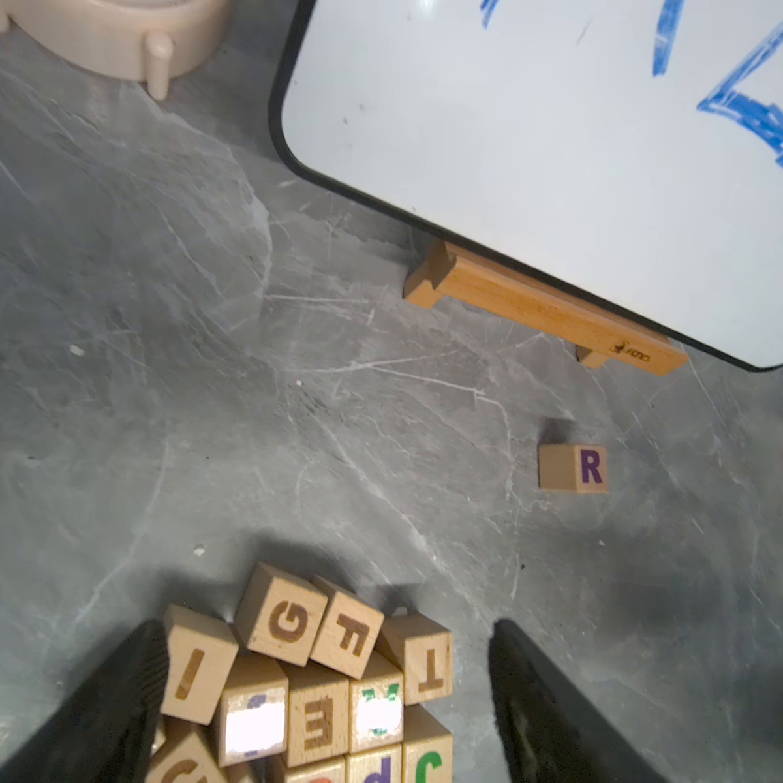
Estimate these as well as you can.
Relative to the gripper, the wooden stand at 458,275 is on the right.
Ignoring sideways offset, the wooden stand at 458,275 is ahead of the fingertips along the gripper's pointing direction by 16.2 cm.
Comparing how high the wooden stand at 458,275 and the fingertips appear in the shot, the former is higher.
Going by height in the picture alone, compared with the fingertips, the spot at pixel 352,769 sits lower.
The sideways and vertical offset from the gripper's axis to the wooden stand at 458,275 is 6.2 cm right and 3.8 cm up.
